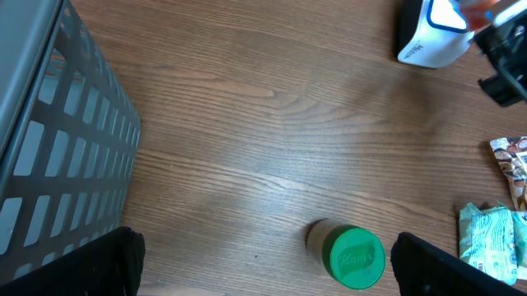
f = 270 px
What's the remaining forward stroke to the grey grid basket seen at (70, 132)? Answer: 72 mm.
How much should the hand move up or down, in its own frame, to line up with the grey grid basket seen at (70, 132)? Answer: Nudge it 12 mm up.
Please report the left/right offset of the grey grid basket seen at (70, 132) from the gripper. Answer: Probably 113 mm left.
